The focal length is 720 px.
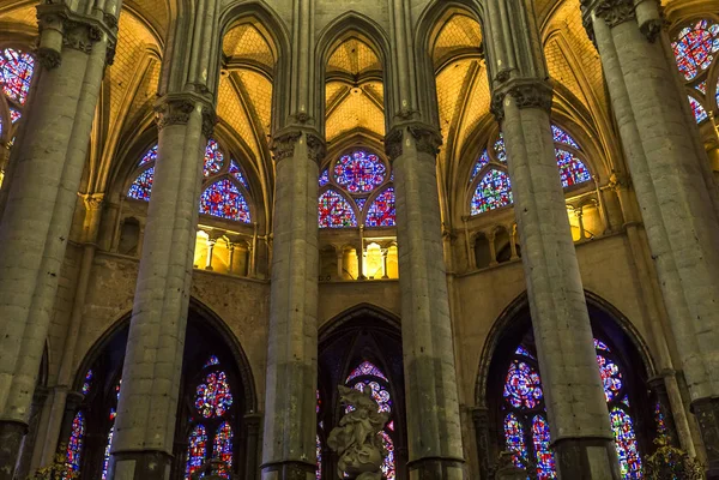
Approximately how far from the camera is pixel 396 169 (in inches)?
627

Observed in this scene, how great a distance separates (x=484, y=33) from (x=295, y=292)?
740 cm

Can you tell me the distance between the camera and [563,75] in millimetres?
21719

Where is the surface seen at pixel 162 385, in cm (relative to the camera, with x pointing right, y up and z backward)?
(-320, -236, -1173)

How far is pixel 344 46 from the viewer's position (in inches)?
827

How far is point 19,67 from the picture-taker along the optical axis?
65.8ft

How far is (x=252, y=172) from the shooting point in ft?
77.7

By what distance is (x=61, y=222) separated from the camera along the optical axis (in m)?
10.7

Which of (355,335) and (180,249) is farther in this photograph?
(355,335)

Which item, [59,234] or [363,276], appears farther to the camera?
[363,276]

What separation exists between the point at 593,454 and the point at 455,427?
281 cm

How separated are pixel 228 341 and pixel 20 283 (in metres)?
11.0

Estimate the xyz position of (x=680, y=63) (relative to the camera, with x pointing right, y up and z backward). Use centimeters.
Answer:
(895, 493, -2017)

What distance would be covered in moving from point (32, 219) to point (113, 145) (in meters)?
11.5

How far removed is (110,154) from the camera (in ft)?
69.5

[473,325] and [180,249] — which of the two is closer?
[180,249]

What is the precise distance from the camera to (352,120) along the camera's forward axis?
960 inches

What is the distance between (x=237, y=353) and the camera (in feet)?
67.3

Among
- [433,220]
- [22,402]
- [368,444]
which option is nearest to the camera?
[22,402]

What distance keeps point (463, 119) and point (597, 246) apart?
6030 mm

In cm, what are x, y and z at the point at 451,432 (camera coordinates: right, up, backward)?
(163, -342, -1287)

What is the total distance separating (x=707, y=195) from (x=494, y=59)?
21.3 feet

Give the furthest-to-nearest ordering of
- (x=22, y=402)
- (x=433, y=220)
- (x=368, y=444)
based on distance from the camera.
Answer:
(x=433, y=220), (x=368, y=444), (x=22, y=402)
